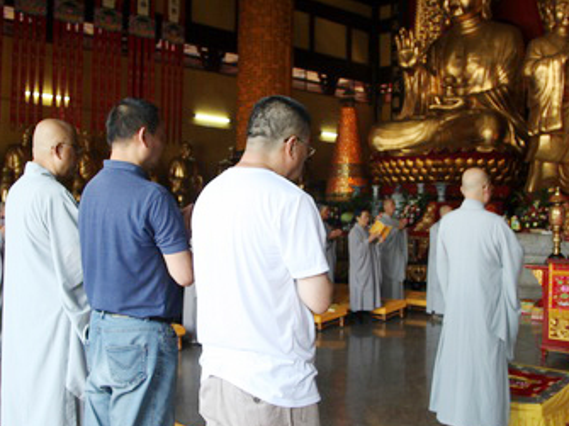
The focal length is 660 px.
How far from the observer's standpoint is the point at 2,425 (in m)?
2.15

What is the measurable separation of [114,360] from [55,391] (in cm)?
56

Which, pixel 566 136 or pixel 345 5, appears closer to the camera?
pixel 566 136

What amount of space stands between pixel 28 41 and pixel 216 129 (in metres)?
3.80

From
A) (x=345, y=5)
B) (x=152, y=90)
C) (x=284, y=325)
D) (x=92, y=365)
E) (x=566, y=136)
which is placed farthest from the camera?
(x=345, y=5)

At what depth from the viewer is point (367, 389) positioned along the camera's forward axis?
3.67 meters

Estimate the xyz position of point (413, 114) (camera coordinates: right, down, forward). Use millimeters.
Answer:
(1793, -1369, 9098)

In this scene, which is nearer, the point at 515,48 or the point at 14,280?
the point at 14,280

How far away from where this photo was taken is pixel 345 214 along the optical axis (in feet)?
30.1

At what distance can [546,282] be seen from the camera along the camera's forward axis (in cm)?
454

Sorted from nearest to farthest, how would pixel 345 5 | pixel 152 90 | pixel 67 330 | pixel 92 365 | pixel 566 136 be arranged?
pixel 92 365, pixel 67 330, pixel 566 136, pixel 152 90, pixel 345 5

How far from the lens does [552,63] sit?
7.74 m

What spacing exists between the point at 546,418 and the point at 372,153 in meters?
6.32

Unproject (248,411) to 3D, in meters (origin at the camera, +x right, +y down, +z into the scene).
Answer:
(-0.07, 0.39, 1.29)

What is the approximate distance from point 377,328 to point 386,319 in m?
0.43

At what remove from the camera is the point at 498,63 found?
28.2 feet

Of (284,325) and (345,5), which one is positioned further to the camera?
(345,5)

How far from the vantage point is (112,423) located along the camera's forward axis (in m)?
1.67

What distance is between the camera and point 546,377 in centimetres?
332

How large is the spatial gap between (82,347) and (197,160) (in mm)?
10039

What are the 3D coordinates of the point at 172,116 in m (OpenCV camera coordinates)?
(-1.94, -1.67, 11.32)

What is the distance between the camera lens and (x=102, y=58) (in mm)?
10448

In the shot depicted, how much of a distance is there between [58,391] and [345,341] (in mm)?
3161
